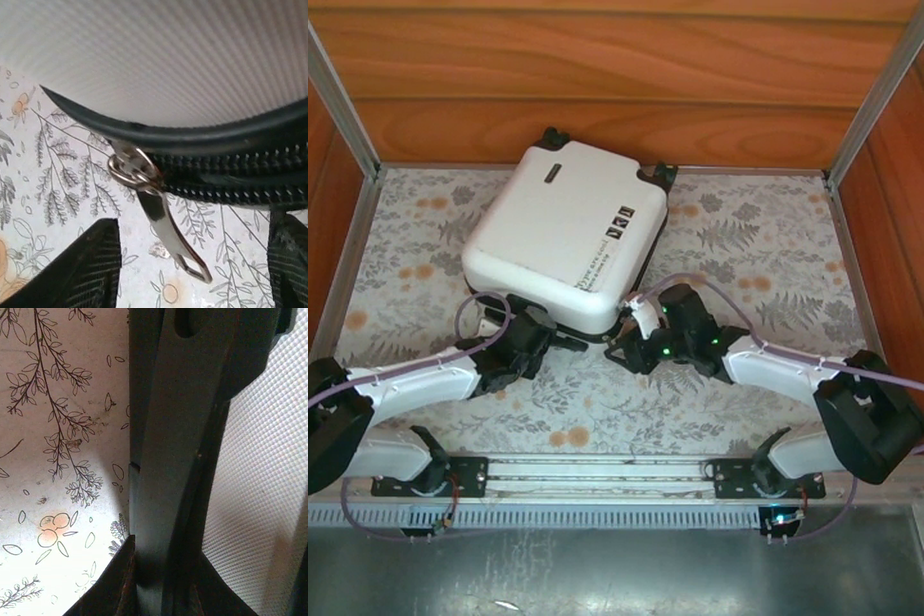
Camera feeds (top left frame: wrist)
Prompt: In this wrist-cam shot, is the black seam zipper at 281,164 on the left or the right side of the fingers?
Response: right

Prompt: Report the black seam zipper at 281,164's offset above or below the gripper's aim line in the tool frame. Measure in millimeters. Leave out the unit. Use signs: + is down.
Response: -32

